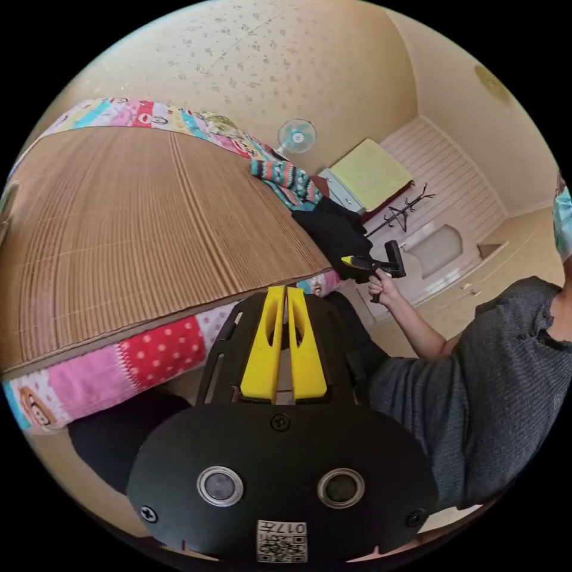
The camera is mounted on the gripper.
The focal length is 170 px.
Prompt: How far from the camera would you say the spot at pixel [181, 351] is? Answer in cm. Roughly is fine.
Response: 23

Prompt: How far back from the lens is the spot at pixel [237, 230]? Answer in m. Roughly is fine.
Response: 0.47

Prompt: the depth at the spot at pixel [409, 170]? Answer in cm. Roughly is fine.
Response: 211

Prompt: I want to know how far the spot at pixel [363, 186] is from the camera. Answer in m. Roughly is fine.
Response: 2.40

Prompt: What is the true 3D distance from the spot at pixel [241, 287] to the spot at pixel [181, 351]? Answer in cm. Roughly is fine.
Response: 19

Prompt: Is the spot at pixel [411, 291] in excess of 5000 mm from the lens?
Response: No.

